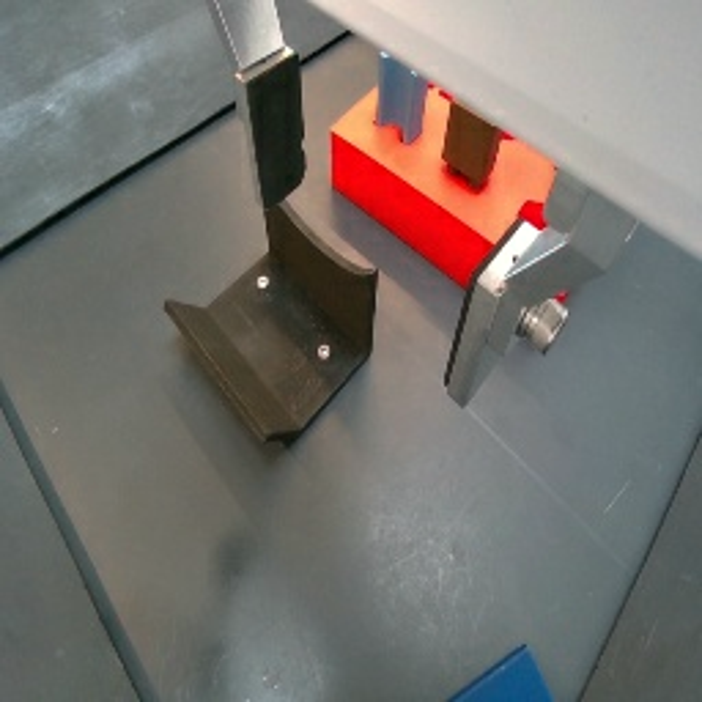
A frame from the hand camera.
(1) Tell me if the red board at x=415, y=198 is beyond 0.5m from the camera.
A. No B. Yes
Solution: A
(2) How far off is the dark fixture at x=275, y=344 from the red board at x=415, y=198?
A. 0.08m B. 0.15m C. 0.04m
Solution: B
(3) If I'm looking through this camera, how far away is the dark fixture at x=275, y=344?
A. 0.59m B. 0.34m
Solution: B
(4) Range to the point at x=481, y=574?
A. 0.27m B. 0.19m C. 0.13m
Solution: A
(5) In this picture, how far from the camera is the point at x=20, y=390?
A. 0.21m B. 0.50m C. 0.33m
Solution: C
